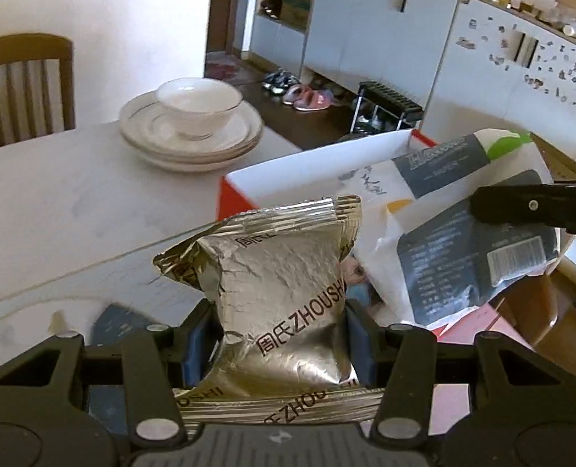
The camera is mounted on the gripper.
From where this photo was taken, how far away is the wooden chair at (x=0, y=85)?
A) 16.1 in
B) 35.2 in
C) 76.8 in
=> B
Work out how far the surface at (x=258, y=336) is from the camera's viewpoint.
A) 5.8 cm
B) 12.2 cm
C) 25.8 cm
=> B
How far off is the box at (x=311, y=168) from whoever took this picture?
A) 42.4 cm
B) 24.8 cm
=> A
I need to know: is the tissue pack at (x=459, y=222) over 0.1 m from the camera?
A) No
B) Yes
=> B
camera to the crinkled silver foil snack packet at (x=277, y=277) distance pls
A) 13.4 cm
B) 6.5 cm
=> A
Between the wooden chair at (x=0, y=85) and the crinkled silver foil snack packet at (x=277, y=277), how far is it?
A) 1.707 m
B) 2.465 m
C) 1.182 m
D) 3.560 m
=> C
